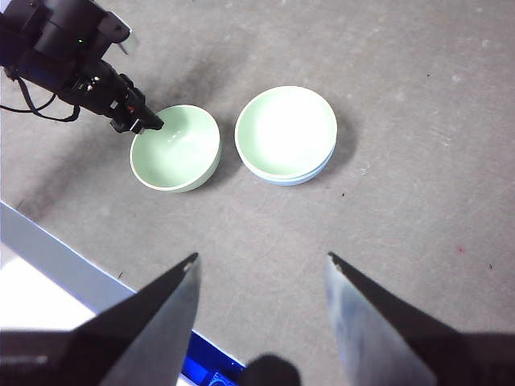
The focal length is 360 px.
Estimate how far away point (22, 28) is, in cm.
34.2
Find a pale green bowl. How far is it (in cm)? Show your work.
Position in the image: (174, 158)
Edge pixels: (131, 148), (220, 148)
Size in pixels = 220 − 131 = 89 px
Actual size ≈ 13.4 cm
Depth = focal length × actual size / size in pixels = 360 × 13.4 / 89 = 54.2 cm
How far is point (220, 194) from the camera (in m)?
0.531
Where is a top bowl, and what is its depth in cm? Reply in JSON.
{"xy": [285, 136], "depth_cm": 54.9}
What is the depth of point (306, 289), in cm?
46.1
